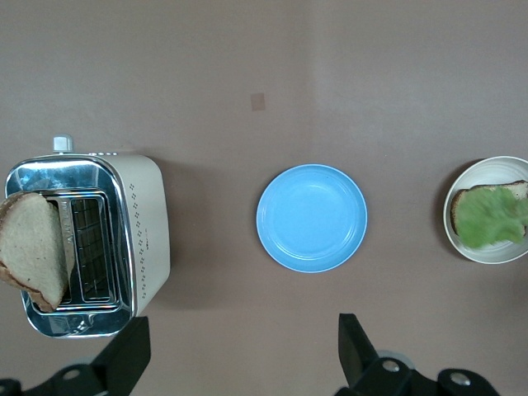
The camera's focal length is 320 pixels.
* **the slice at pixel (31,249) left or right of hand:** Left
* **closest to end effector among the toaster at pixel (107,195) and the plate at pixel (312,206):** The toaster
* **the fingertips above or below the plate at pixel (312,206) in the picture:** Below
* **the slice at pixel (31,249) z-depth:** 14.9 inches
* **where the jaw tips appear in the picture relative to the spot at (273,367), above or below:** Above
